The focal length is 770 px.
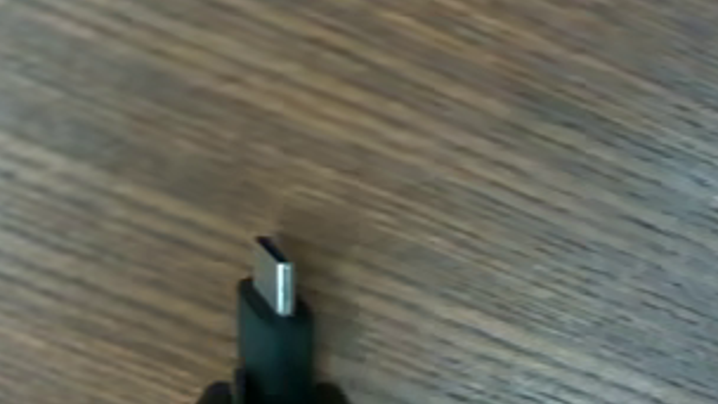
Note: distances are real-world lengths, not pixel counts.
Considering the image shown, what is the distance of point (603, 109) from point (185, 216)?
5.0 cm

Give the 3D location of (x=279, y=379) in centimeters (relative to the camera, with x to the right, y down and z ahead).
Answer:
(-1.0, 2.1, 9.4)

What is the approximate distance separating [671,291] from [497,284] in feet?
0.069

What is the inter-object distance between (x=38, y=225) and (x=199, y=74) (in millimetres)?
28

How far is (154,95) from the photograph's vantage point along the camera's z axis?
0.086m

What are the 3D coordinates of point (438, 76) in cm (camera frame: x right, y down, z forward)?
(0.9, -1.4, 8.7)

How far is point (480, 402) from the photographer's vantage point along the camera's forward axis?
0.104 meters

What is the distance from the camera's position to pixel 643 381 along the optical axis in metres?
0.104

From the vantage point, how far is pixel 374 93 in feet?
0.287

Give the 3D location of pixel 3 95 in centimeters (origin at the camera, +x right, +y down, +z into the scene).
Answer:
(-4.2, -1.2, 8.5)

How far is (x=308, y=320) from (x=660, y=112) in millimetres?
47

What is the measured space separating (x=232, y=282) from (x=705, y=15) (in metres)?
0.062

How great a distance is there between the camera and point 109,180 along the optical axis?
0.090 metres

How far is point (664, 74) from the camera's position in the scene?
88 millimetres

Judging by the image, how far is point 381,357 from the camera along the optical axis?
0.101 meters

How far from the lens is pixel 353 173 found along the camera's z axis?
91mm

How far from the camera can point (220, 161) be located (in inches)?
3.53
